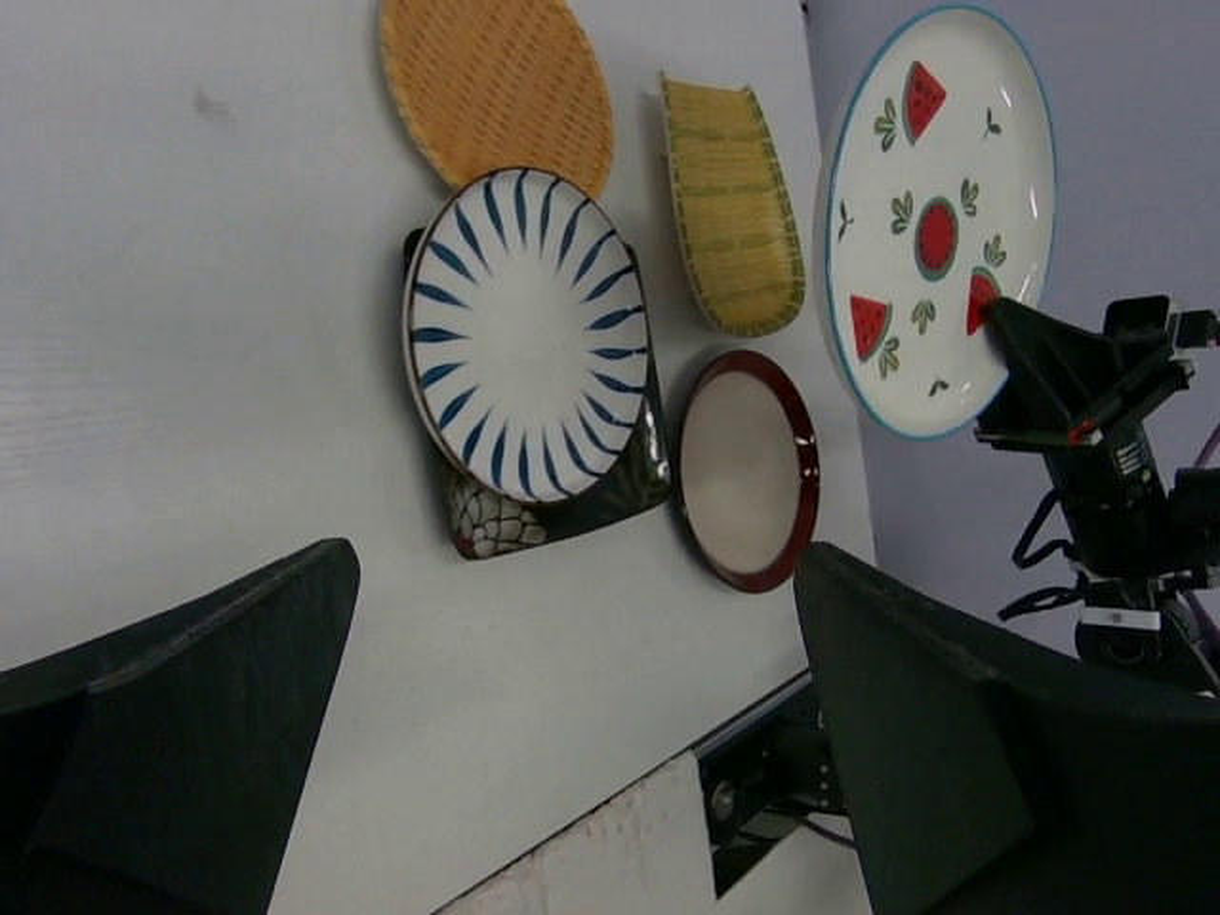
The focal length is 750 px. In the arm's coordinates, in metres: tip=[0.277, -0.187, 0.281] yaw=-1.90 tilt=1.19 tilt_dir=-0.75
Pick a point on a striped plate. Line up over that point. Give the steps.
Striped plate: at (523, 304)
Spot straight below the gripper: (172, 557)
Error right in the picture: about 0.171 m
Error up in the picture: about 0.153 m
Picture right, in the arm's axes = (cos(yaw), sin(yaw)) = (cos(-1.90), sin(-1.90)) = (-0.323, -0.946)
Picture up, in the arm's axes = (-sin(yaw), cos(yaw)) = (0.946, -0.323)
Move = error right * picture right + error up * picture up = 0.171 * (-0.323, -0.946) + 0.153 * (0.946, -0.323) = (0.090, -0.211) m
Goal = tip + move = (0.277, -0.187) + (0.090, -0.211) = (0.367, -0.398) m
Length of the move = sqrt(0.090^2 + (-0.211)^2) = 0.229 m
Already lined up (within 0.02 m)? 0.229 >= 0.02, so no
